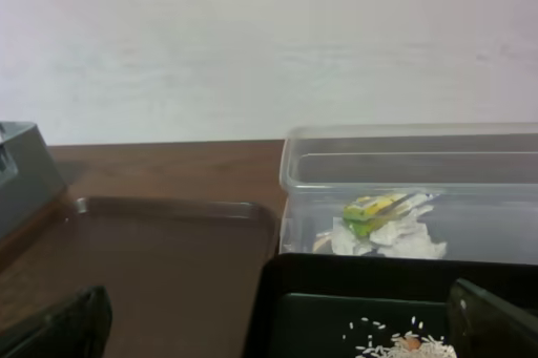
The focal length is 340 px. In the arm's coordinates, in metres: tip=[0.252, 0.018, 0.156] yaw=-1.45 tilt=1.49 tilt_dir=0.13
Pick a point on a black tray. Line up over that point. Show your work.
Black tray: at (322, 292)
Where the gripper would land: below the image
Offset right in the image ≈ 0.032 m
Offset up in the image ≈ 0.156 m
Image right, in the arm's axes = (cos(yaw), sin(yaw)) = (cos(-1.45), sin(-1.45)) = (0.121, -0.993)
Image up, in the arm's axes = (-sin(yaw), cos(yaw)) = (0.993, 0.121)
Move = offset right · image right + offset up · image up = 0.032 · (0.121, -0.993) + 0.156 · (0.993, 0.121) = (0.159, -0.013) m
New position = tip + move = (0.252, 0.018) + (0.159, -0.013) = (0.411, 0.005) m
Distance to move = √(0.159² + (-0.013)²) = 0.160 m
Lined up already (within 0.02 m)? 0.160 ≥ 0.02, so no
